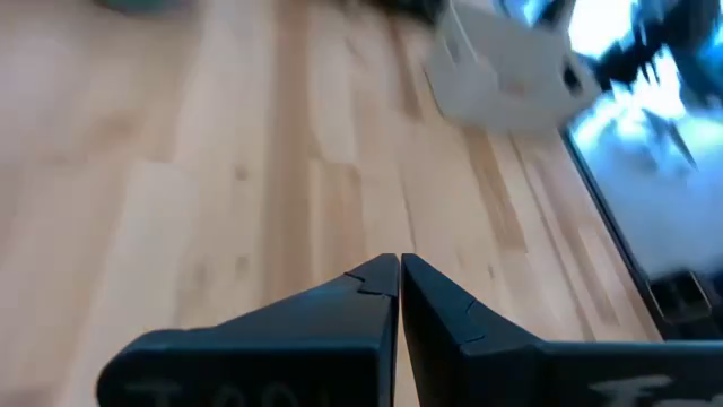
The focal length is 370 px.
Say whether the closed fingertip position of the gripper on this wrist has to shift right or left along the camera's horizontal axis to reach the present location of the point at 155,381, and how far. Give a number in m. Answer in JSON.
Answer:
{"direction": "left", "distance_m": 0.031}

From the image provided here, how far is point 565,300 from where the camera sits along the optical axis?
343 millimetres

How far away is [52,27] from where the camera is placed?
0.939 ft

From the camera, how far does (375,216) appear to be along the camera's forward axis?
310 millimetres

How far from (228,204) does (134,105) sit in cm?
10.9

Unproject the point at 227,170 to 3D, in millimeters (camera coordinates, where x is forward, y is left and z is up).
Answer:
(281, 106, 28)

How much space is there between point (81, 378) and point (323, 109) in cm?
27.0

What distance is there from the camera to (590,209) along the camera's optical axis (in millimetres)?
436

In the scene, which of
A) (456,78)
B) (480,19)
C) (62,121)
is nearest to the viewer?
(62,121)

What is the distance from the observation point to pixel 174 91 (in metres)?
0.300

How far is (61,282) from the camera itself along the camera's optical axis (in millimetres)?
204

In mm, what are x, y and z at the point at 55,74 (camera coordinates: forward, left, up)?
(268, 228, 98)

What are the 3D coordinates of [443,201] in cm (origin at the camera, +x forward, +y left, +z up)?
(35.1, -7.5, 0.5)

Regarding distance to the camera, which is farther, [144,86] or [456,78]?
[456,78]

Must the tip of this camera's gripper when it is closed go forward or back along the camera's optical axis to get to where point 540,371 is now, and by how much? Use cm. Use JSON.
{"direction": "back", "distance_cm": 7.4}

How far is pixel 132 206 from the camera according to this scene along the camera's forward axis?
9.43 inches

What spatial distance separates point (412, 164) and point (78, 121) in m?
0.271

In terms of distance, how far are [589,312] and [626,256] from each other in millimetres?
116

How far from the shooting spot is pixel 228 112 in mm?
309

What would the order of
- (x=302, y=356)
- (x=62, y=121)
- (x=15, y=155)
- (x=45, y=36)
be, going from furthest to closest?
(x=45, y=36)
(x=62, y=121)
(x=15, y=155)
(x=302, y=356)

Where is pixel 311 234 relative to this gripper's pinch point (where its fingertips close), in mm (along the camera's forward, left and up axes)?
(170, 51, -2)

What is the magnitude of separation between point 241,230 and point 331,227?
0.068m

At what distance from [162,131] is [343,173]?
5.74 inches

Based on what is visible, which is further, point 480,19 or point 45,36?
point 480,19

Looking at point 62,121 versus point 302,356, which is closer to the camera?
point 302,356

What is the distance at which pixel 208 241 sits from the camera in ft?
0.809

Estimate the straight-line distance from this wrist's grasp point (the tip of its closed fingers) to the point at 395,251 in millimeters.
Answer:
192
